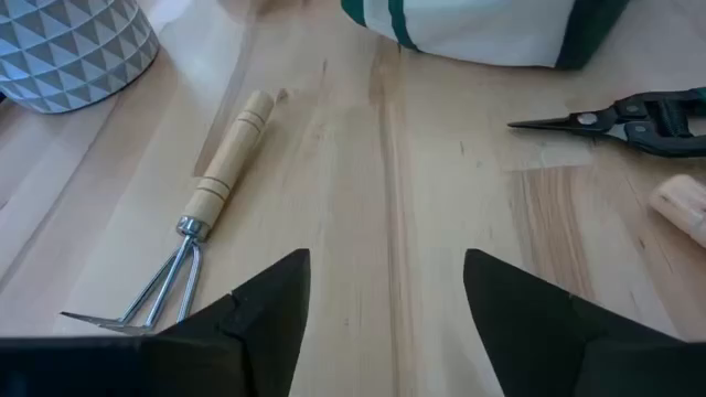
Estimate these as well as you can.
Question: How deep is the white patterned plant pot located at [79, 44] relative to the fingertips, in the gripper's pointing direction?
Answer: 188 mm.

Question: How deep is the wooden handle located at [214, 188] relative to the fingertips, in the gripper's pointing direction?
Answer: 83 mm.

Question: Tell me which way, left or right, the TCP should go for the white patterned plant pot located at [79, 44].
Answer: Left.

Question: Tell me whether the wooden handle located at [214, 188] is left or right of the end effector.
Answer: Left.

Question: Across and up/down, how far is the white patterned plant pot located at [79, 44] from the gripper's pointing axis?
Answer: 215 mm left / 75 mm up.

